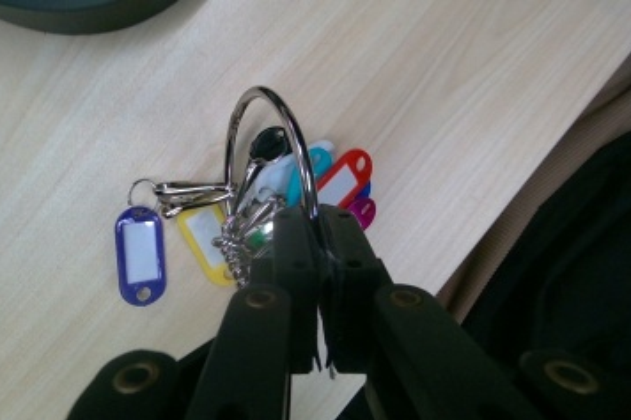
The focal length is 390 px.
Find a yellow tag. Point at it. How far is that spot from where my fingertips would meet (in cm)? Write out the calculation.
Where the fingertips would meet: at (307, 238), depth: about 11.4 cm
Yellow tag: at (202, 240), depth: about 19.2 cm
Forward = object depth - fingertip depth = 19.2 - 11.4 = 7.8 cm
Right of the fingertips: about -4.5 cm
Down from the fingertips: about 0.6 cm
Straight-line distance = sqrt(forward^2 + right^2 + down^2) = sqrt(7.8^2 + (-4.5)^2 + 0.6^2) = 9.0 cm
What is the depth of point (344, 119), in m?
0.196
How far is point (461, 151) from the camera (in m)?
0.210
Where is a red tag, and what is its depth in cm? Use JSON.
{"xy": [346, 178], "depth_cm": 18.8}
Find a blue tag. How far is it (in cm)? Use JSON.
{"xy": [139, 256], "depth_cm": 18.6}
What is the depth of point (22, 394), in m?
0.187
